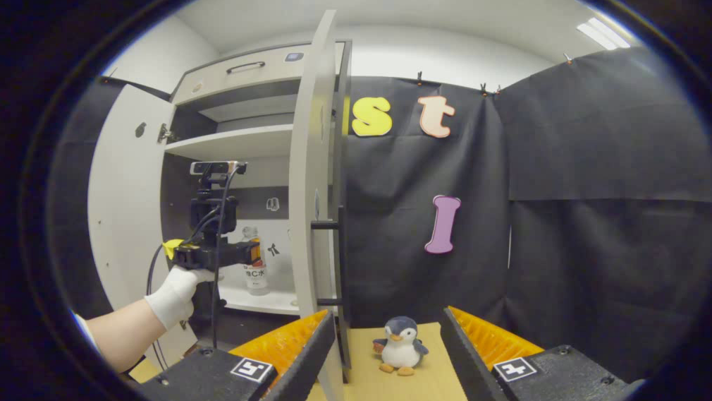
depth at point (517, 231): 90.6 cm
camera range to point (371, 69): 107.5 cm
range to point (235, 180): 68.3 cm
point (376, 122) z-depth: 101.9 cm
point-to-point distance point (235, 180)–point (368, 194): 55.6 cm
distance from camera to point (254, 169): 68.5 cm
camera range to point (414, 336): 55.7 cm
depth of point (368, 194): 99.1 cm
